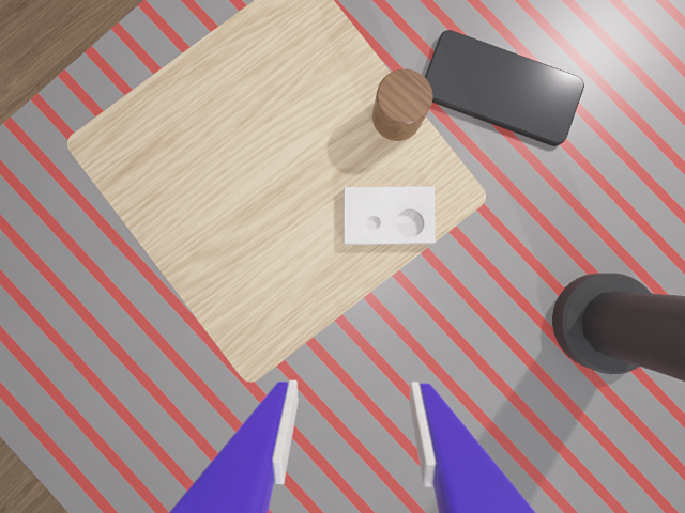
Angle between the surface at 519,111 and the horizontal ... 0 deg
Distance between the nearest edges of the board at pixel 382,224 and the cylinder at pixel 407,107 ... 0.045 m
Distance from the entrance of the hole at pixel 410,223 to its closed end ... 0.007 m
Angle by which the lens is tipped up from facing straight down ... 3 deg
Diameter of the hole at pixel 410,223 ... 0.026 m
